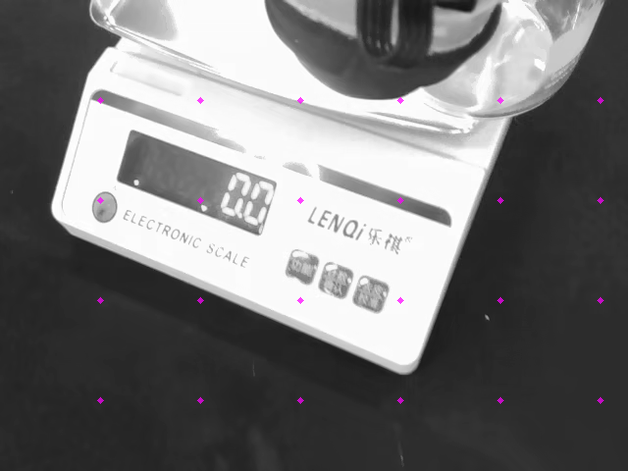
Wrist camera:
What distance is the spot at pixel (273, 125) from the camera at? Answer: About 26.4 cm.
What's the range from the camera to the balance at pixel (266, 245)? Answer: About 26.5 cm.
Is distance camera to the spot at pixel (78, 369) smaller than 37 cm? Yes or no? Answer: Yes.
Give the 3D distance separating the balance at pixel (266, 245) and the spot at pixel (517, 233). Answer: About 12.4 cm.
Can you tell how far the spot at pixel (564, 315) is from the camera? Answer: About 27.5 cm.
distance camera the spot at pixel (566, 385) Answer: About 26.3 cm.
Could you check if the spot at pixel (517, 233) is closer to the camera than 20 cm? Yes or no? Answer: No.
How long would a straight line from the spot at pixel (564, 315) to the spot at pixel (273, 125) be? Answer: About 15.8 cm.
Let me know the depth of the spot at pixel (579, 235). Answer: About 29.1 cm.
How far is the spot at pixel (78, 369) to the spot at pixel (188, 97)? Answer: About 13.5 cm.
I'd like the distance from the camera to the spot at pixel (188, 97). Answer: About 27.3 cm.
